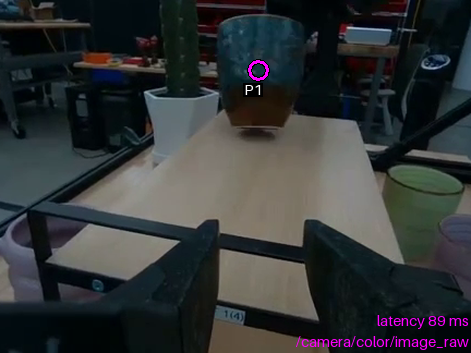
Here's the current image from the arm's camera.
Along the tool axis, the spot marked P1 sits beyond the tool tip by 26.8 cm.
